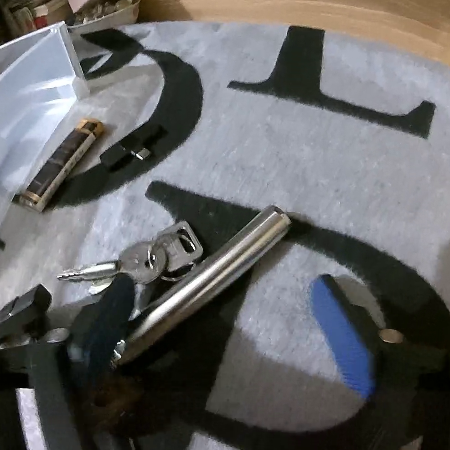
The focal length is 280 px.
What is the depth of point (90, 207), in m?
0.154
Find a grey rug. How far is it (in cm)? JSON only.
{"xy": [372, 143], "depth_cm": 16.6}
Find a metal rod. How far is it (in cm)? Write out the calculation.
Position in the image: (266, 229)
Edge pixels: (189, 273), (211, 299)
Size in pixels = sqrt((211 - 189)^2 + (299 - 273)^2) = 34 px
True size ≈ 1.4 cm
Depth = focal length * true size / size in pixels = 280 * 1.4 / 34 = 11.5 cm
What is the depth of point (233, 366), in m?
0.102
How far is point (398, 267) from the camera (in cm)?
11.8
